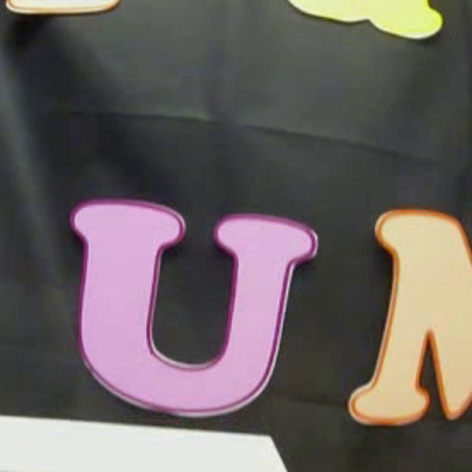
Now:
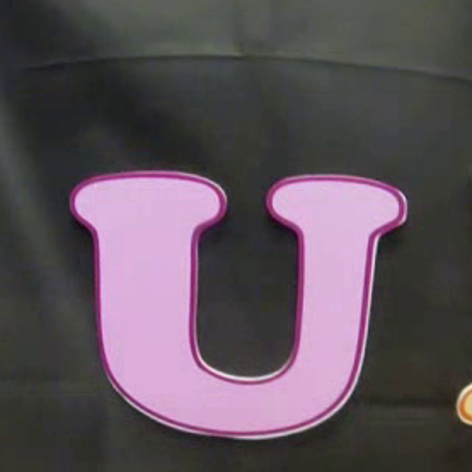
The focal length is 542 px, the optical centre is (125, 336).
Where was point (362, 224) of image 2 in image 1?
[282, 255]
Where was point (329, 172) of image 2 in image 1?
[263, 213]
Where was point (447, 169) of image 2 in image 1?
[359, 217]
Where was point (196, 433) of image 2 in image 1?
[143, 405]
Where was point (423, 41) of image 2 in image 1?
[356, 117]
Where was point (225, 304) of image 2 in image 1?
[176, 307]
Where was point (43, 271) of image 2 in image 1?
[44, 266]
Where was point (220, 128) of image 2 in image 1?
[186, 173]
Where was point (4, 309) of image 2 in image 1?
[10, 290]
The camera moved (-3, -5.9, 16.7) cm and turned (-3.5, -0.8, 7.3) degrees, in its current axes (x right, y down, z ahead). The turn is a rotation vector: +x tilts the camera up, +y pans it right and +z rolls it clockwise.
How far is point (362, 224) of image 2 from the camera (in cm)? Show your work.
In image 1: (282, 255)
Lens distortion: too large to triangulate
Depth by eye ≈ 43.0 cm
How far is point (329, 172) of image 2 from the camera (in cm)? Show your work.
In image 1: (263, 213)
Lens distortion: too large to triangulate
Depth by eye ≈ 43.0 cm
